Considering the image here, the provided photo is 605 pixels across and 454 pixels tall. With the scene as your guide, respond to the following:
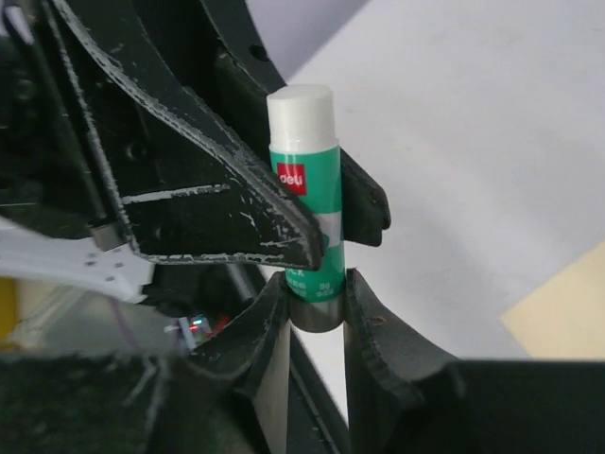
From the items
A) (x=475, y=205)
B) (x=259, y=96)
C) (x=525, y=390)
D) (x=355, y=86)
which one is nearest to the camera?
(x=525, y=390)

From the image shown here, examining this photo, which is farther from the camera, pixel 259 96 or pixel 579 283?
pixel 579 283

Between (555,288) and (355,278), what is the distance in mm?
365

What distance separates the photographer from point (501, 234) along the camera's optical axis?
0.445m

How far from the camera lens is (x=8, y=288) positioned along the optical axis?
8.626 ft

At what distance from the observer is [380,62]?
2.093 feet

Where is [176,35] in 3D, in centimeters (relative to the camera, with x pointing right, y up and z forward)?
(-4.6, 7.1, 15.3)

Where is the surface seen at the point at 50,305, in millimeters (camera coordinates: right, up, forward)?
(-535, -168, 889)

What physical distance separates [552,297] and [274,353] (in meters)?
0.413

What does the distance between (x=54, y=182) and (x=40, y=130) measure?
1.88 inches

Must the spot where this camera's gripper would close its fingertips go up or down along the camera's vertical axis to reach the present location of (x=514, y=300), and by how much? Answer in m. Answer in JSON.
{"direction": "down", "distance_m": 0.058}

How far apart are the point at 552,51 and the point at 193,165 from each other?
534 mm

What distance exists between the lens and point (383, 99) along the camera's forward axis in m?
0.607

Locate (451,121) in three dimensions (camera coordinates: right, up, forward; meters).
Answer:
(0.198, 0.140, 0.531)

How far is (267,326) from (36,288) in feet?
9.680

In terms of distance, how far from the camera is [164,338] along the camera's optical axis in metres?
0.668

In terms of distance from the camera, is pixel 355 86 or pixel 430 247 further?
pixel 355 86

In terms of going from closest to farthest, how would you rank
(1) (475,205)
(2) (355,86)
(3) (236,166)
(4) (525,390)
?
(4) (525,390), (3) (236,166), (1) (475,205), (2) (355,86)

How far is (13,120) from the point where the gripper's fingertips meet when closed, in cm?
16.6

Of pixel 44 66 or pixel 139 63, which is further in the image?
pixel 44 66

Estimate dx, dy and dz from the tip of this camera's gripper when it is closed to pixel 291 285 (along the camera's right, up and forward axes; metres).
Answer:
(-0.010, 0.001, -0.024)

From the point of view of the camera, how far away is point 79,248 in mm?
469

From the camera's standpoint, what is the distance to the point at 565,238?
1.340 feet

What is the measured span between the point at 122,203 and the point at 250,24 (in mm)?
85

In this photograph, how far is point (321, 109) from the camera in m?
0.109

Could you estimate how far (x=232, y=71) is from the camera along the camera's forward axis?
0.153 meters

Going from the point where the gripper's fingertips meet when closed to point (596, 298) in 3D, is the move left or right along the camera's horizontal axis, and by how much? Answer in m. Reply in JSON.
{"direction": "right", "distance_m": 0.277}
